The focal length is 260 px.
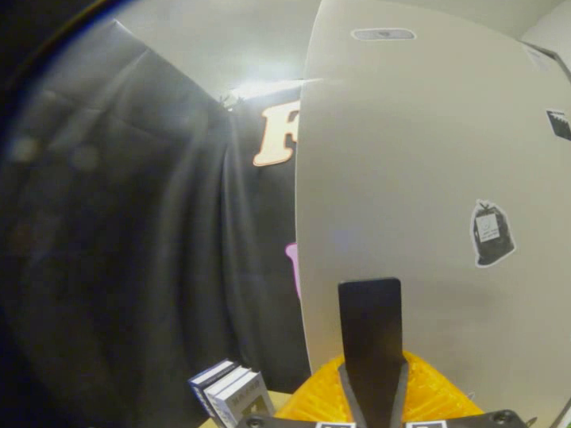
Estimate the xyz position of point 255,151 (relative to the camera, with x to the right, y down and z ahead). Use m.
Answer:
(-0.124, -0.261, 0.940)

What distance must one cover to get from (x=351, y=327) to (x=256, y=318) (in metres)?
0.762

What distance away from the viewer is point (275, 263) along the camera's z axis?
80.5 cm

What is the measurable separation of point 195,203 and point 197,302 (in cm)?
36.2

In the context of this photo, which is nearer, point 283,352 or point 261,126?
point 283,352

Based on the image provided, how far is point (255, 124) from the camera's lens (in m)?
0.991

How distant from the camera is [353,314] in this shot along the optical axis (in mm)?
118

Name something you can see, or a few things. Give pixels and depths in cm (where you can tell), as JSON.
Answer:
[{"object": "pale shoe cabinet door", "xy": [453, 188]}, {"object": "dark door handle", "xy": [370, 341], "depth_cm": 11.2}, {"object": "ridged mat", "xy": [432, 395]}]

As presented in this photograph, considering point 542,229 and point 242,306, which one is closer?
point 542,229

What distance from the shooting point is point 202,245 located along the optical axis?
33.66 inches

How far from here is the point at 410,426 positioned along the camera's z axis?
48 millimetres

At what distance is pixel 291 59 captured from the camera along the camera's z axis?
1.879 meters

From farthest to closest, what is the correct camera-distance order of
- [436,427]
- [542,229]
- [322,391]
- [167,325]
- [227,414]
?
1. [167,325]
2. [227,414]
3. [542,229]
4. [322,391]
5. [436,427]

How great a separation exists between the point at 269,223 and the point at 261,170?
0.217 metres

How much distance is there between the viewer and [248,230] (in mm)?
866

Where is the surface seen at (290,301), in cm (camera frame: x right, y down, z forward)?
(0.3, 30.2, 76.5)

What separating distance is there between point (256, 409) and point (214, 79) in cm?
271.1

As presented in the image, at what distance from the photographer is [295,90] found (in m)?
0.988
